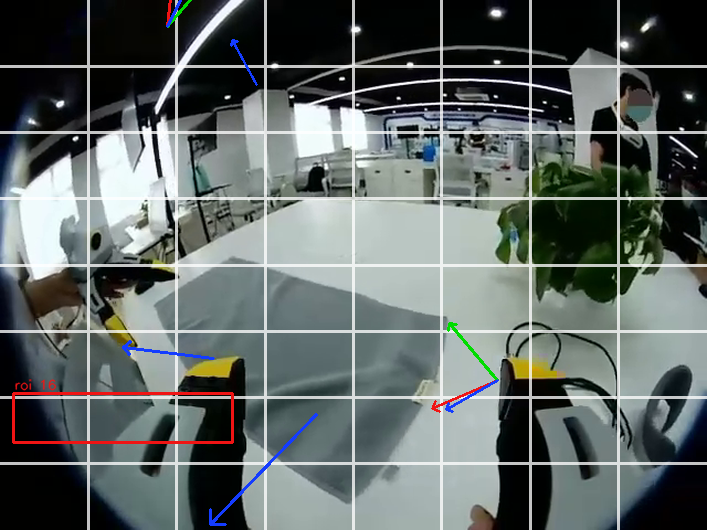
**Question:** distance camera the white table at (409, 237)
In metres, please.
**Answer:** 0.730 m

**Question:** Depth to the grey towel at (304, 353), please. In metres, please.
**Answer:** 0.354 m

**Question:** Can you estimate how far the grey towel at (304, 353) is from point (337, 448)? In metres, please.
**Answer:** 0.175 m

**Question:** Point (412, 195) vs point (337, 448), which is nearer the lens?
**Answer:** Point (337, 448)

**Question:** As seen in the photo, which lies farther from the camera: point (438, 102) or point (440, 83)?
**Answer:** Point (438, 102)

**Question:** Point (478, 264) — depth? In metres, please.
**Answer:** 0.550 m

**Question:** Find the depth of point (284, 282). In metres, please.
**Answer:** 0.555 m

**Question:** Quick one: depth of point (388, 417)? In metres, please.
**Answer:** 0.246 m

